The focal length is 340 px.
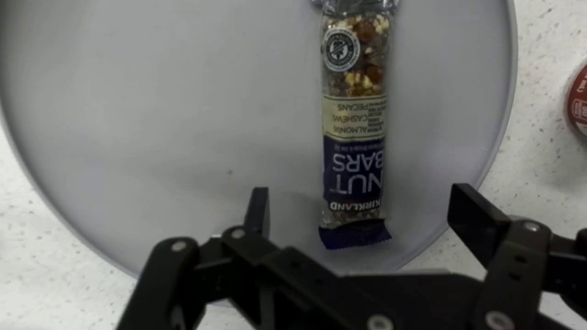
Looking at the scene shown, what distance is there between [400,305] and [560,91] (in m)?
0.19

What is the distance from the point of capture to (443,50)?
7.24 inches

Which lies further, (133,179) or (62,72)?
(133,179)

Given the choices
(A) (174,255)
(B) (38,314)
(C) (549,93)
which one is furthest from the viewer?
(B) (38,314)

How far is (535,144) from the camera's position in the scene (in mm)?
210

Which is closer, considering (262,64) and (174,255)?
(174,255)

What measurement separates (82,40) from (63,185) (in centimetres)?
8.1

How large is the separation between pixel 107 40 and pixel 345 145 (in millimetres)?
134

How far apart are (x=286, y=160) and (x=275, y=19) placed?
0.08 metres

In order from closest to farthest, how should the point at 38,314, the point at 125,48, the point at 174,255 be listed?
the point at 174,255 → the point at 125,48 → the point at 38,314

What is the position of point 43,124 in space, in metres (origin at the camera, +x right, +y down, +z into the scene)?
(-0.135, -0.022, 0.180)

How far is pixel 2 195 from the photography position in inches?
7.88

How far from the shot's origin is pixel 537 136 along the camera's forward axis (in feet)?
0.68

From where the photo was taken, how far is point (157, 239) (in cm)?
21.2

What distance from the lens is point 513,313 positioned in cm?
7.2

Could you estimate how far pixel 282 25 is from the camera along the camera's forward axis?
0.17 m

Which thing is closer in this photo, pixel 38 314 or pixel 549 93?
pixel 549 93

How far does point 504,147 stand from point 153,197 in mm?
219

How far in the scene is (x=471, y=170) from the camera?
0.690 feet

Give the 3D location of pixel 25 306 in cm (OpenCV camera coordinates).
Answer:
(-18.8, 9.8, 23.4)

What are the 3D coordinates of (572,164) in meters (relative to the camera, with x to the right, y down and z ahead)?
(0.179, -0.001, 0.217)

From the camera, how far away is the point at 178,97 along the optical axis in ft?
0.60

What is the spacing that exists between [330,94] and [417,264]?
0.14 metres
